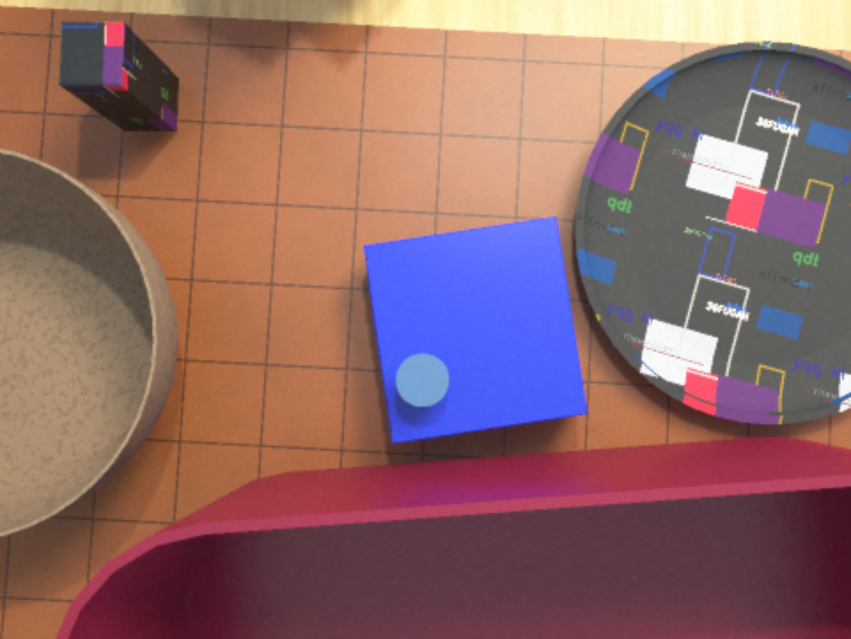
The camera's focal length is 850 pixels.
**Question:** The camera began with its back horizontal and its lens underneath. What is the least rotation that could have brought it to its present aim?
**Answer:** 4°

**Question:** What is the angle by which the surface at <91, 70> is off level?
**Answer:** 0°

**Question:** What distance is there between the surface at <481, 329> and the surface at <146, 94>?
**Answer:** 5.7 inches

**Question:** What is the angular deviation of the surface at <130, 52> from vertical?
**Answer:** 1°

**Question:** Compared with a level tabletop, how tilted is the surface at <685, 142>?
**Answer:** 0°

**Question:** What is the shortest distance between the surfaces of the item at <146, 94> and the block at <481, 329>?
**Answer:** 3.6 inches

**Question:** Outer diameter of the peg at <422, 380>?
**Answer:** 0.7 inches

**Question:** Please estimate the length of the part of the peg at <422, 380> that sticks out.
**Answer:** 0.6 inches

